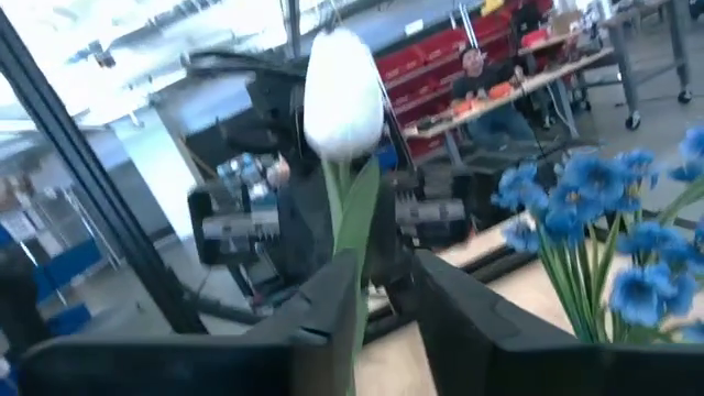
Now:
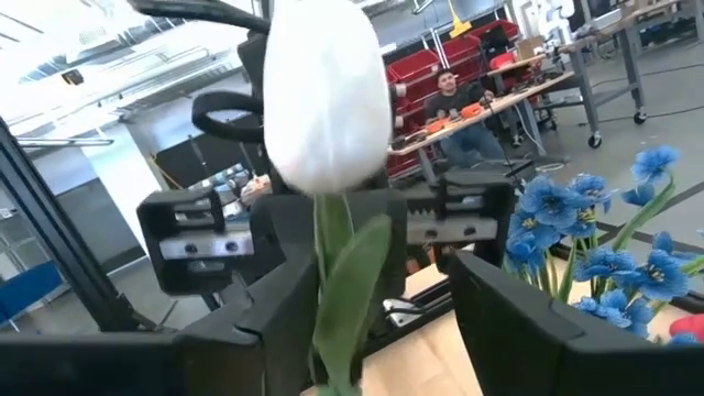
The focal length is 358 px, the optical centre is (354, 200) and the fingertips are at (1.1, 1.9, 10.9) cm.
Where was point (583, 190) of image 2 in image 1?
[631, 164]
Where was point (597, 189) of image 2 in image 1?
[646, 163]
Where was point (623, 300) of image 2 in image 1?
[668, 272]
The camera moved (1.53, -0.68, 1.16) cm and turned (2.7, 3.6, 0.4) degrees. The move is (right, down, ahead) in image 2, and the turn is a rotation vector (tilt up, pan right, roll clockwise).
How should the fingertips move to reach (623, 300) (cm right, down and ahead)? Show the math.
In image 1: (668, 272)
Lens distortion: small, but the point shifts too little to triangulate reliably
Estimated depth ≈ 21.9 cm
Right of the camera ≈ 16.7 cm
Down from the camera ≈ 6.3 cm
From the fingertips = (right, down, depth) − fingertips = (16.7, 6.3, 21.9) − (1.1, 1.9, 10.9) = (15.6, 4.4, 11.0) cm
Between the fingers? no
